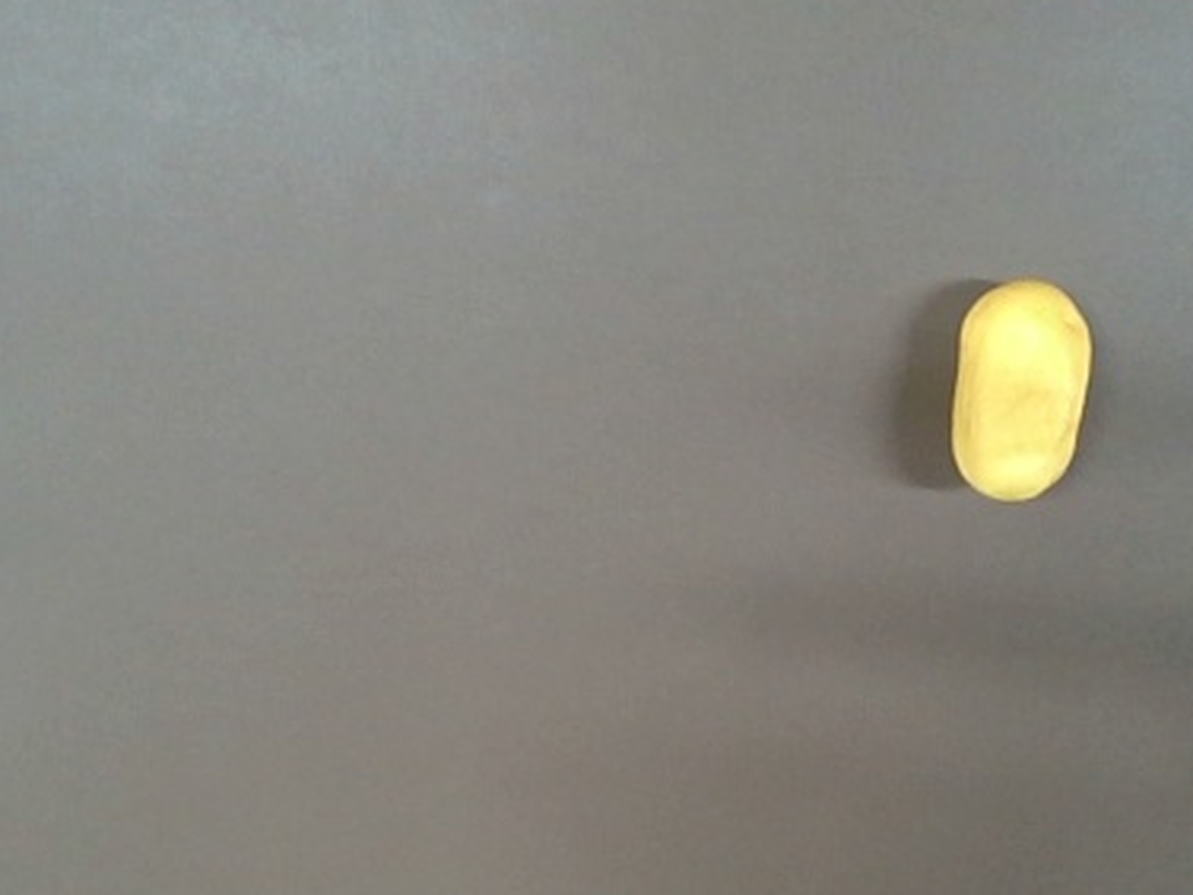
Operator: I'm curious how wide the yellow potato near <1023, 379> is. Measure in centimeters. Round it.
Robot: 5 cm.
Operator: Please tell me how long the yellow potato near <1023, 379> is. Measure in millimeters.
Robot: 91 mm.
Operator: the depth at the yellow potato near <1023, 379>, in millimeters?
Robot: 499 mm.
